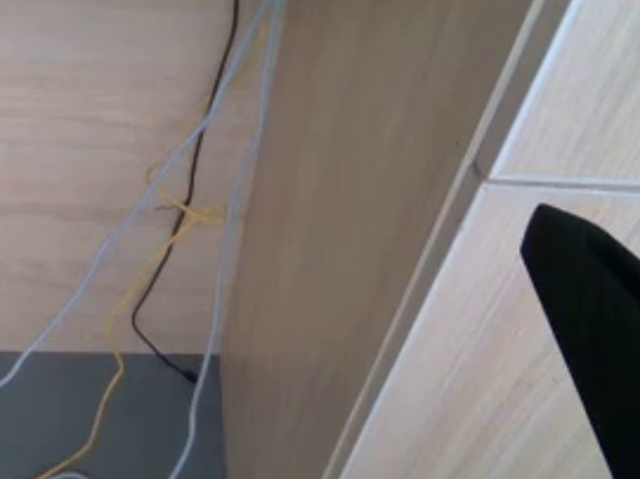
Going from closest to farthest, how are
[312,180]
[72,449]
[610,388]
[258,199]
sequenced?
1. [610,388]
2. [312,180]
3. [258,199]
4. [72,449]

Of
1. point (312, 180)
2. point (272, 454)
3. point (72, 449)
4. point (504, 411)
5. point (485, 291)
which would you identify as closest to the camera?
point (485, 291)

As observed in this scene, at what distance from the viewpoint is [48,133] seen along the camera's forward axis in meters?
0.964

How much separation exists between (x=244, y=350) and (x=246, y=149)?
0.872 feet

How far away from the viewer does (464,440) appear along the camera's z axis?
22.99 inches

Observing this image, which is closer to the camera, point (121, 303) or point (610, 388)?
point (610, 388)

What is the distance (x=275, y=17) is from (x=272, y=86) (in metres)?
0.086

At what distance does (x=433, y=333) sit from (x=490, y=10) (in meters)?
0.188

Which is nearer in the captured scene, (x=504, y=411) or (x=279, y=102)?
(x=504, y=411)

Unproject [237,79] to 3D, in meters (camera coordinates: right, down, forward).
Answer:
(-0.095, -0.187, 0.938)

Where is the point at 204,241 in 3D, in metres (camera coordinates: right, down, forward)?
(-0.162, 0.006, 1.126)

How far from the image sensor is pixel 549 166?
39.9 centimetres

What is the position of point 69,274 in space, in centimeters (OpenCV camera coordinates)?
(-36.7, 5.5, 113.9)

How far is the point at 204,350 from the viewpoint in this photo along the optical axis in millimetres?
1308

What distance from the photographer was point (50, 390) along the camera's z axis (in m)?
1.209

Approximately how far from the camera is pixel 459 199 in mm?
424

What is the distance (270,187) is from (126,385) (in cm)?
51.5

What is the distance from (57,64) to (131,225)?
270 millimetres

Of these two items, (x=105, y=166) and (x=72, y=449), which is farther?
(x=72, y=449)

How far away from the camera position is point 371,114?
22.03 inches

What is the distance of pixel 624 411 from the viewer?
12.0 centimetres

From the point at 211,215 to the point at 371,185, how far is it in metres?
0.566

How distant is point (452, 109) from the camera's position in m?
0.432
